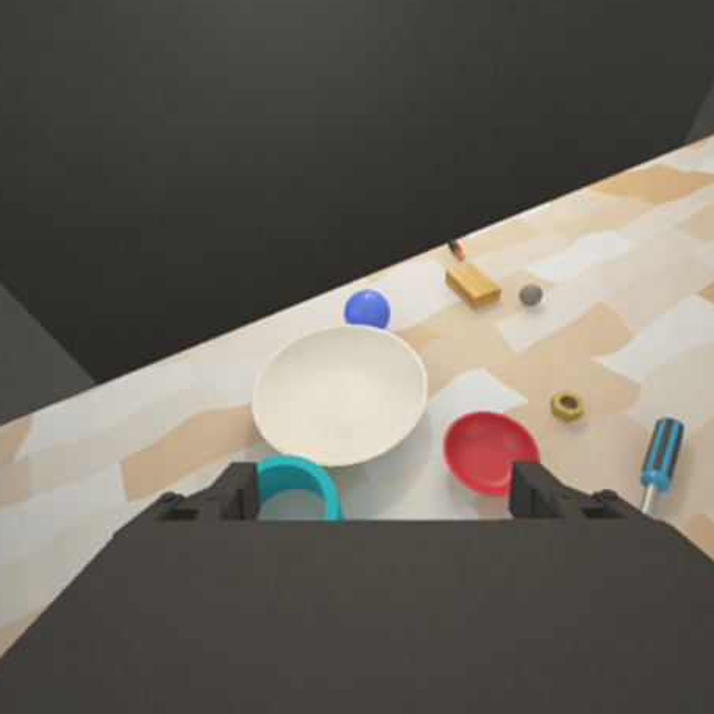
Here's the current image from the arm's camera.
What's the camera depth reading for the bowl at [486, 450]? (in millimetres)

352

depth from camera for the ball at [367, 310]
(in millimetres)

431

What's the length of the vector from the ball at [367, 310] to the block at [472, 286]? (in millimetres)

151

